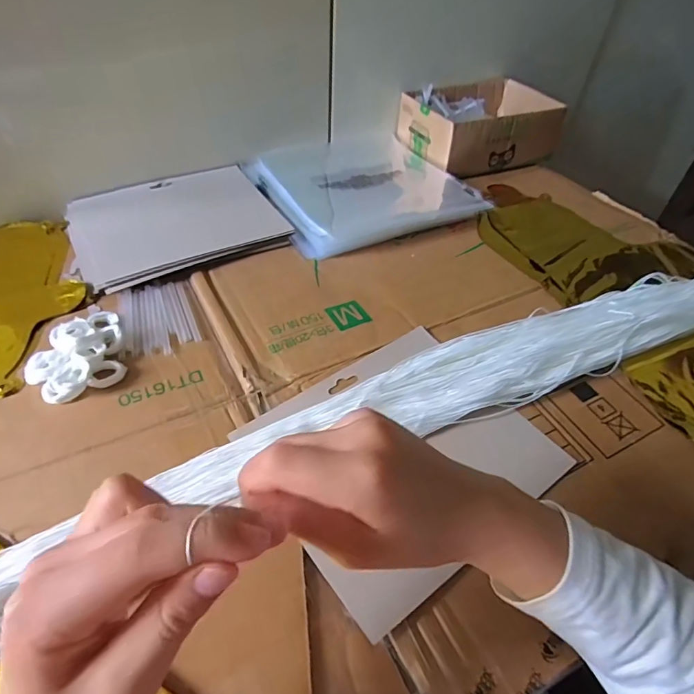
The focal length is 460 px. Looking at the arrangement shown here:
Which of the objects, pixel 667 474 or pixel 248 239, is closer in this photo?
pixel 667 474

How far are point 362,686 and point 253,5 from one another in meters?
0.772

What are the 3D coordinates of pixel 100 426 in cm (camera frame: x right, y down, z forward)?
(-17.8, 5.8, 33.1)

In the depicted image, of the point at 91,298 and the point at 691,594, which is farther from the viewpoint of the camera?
the point at 91,298

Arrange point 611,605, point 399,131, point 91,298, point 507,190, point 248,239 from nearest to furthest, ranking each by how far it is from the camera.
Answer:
point 611,605 → point 91,298 → point 248,239 → point 507,190 → point 399,131

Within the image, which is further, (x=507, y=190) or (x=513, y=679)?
(x=507, y=190)

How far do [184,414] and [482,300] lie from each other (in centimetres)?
28.6

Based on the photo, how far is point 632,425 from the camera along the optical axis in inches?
14.27

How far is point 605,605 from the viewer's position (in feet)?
0.626

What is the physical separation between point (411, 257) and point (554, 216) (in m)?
0.205

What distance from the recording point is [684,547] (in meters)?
0.307

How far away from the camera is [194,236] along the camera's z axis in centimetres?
49.0

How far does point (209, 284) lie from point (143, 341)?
91 mm

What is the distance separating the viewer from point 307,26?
0.652m

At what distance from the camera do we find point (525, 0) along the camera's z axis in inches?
26.55

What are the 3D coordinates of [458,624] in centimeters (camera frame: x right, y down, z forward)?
(6.4, 16.0, 26.2)

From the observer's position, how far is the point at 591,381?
39.0 centimetres

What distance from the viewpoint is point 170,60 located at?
2.212 ft

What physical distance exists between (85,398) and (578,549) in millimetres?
339

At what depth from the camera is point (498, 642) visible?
0.843 feet

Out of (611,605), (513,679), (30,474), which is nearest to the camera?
(611,605)

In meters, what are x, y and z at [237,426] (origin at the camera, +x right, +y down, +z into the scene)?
(-0.081, 0.059, 0.338)

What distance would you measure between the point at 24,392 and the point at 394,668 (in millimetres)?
325
